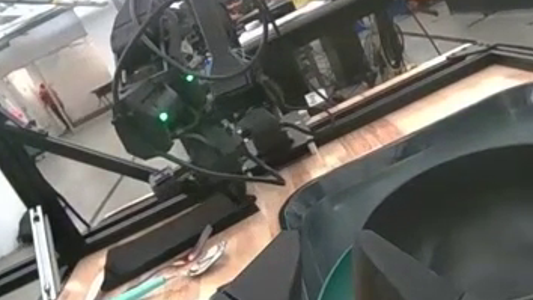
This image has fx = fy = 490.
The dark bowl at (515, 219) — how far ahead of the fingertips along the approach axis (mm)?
~195 millimetres

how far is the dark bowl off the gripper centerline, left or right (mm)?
right 147 millimetres

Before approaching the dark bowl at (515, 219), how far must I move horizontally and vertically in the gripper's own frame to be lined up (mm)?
right 147 millimetres, down 93 millimetres

